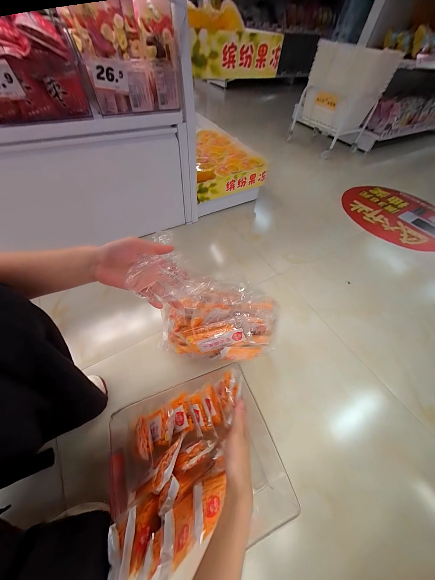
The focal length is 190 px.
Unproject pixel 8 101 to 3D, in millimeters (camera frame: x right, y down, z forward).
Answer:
(-468, -422, 434)

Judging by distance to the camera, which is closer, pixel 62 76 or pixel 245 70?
pixel 62 76

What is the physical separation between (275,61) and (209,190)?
0.42 meters

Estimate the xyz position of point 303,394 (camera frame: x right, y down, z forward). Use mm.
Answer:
(239, 287, 537)

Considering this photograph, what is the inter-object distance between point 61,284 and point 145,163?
1.777 feet

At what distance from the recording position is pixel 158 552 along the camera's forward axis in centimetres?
27.3

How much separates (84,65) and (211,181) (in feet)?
1.46

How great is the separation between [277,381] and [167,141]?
790 mm

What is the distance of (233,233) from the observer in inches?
35.51

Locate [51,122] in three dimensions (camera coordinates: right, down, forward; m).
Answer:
(-0.415, -0.419, 0.487)

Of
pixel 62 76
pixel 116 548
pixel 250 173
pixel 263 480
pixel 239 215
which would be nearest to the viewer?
pixel 116 548

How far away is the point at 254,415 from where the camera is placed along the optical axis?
48.1 centimetres

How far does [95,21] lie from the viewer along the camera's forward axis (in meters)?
0.47

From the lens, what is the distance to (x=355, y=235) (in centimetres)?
91.1

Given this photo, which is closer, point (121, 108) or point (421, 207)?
point (121, 108)

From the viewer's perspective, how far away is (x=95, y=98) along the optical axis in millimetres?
528

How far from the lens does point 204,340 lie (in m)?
0.46

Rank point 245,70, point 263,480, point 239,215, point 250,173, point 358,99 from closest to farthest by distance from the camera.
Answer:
point 263,480
point 245,70
point 250,173
point 239,215
point 358,99

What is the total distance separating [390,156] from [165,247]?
2095mm

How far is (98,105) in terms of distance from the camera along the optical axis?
54.6 centimetres

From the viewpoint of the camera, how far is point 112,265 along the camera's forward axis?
0.28 meters

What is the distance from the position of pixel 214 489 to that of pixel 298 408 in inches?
11.40
